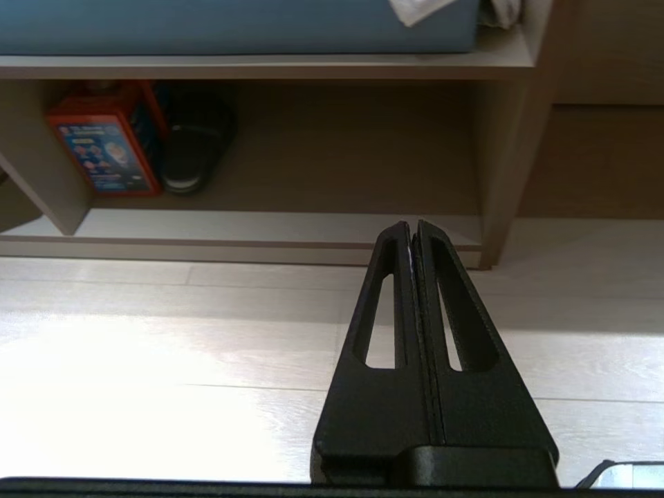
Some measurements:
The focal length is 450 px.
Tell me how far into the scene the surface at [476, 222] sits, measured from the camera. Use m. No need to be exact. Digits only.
0.84

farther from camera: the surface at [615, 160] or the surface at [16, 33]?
surface at [615, 160]

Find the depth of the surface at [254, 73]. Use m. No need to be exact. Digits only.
0.59

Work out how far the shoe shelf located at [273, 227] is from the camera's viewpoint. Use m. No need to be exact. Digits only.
0.88

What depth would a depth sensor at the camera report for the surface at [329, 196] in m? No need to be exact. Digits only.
0.91

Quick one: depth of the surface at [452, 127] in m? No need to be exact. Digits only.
1.00

